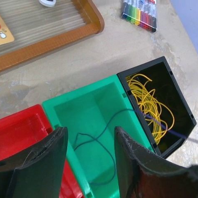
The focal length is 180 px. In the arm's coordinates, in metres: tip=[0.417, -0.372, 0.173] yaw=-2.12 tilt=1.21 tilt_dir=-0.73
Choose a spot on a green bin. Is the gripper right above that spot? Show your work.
Green bin: pixel (87, 107)
Where the gripper would land: (52, 145)
Error right in the image ≈ 0.056 m
Error up in the image ≈ 0.068 m
Image right, in the arm's axes = (cos(yaw), sin(yaw)) = (cos(-2.12), sin(-2.12)) = (-0.522, -0.853)
Image up, in the arm's axes = (-sin(yaw), cos(yaw)) = (0.853, -0.522)
Move = error right × image right + error up × image up = 0.056 × (-0.522, -0.853) + 0.068 × (0.853, -0.522) = (0.029, -0.083) m
New position = tip + move = (0.417, -0.372) + (0.029, -0.083) = (0.446, -0.455) m
Distance to move = √(0.029² + (-0.083)²) = 0.088 m
Lined up (within 0.02 m)? 0.088 ≥ 0.02, so no
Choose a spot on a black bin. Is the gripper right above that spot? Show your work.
Black bin: pixel (185, 112)
Where the gripper would land: (52, 145)
Error right in the image ≈ 0.225 m
Error up in the image ≈ 0.064 m
Image right, in the arm's axes = (cos(yaw), sin(yaw)) = (cos(-2.12), sin(-2.12)) = (-0.522, -0.853)
Image up, in the arm's axes = (-sin(yaw), cos(yaw)) = (0.853, -0.522)
Move = error right × image right + error up × image up = 0.225 × (-0.522, -0.853) + 0.064 × (0.853, -0.522) = (-0.063, -0.225) m
New position = tip + move = (0.417, -0.372) + (-0.063, -0.225) = (0.354, -0.597) m
Distance to move = √((-0.063)² + (-0.225)²) = 0.234 m
Lined up (within 0.02 m)? 0.234 ≥ 0.02, so no
